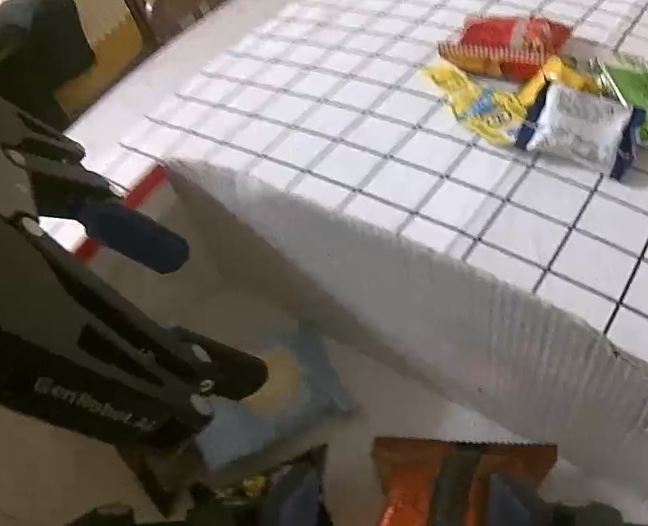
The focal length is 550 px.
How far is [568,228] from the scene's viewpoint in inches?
12.51

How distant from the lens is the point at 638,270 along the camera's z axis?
287mm

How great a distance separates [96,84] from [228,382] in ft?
6.495

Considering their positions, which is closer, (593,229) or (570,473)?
(570,473)

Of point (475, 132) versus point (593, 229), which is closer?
point (593, 229)

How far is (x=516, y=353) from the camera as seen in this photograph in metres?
0.196

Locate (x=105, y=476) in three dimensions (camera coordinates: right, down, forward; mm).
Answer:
(-128, 115, 279)

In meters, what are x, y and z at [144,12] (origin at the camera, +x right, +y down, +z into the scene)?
(-0.722, -0.989, 1.922)

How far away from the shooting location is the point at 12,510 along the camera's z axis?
24.5 cm

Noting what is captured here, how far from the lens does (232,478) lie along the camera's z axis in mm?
266

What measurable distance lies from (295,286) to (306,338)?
36 mm

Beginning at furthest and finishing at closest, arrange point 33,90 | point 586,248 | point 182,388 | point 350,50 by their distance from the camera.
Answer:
point 33,90 > point 350,50 > point 586,248 > point 182,388

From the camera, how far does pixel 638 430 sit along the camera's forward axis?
0.557ft

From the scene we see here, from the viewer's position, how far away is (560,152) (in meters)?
0.347

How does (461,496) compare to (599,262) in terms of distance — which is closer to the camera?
(461,496)

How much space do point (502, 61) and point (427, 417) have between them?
294mm

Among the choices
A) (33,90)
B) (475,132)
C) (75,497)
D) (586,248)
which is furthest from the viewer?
(33,90)

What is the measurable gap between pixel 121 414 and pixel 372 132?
333 millimetres

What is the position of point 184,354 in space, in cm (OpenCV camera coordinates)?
(-4.0, 2.5, 15.0)

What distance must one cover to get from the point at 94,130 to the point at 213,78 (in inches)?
5.40

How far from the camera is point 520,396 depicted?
215 millimetres

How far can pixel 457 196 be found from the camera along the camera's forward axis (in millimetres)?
354

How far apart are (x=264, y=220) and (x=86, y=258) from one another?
0.091 metres
